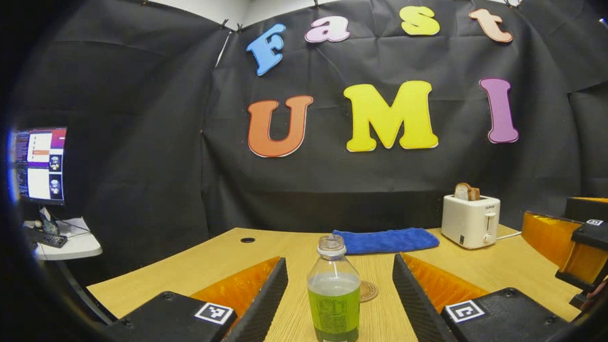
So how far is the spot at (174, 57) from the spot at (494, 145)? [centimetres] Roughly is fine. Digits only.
145

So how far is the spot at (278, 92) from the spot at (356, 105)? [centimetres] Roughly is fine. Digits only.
35

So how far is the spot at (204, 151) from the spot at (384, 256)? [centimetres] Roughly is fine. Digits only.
85

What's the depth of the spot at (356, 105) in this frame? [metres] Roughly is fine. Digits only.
0.74

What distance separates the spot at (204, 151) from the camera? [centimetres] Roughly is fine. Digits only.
91

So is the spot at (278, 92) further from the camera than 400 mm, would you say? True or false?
true

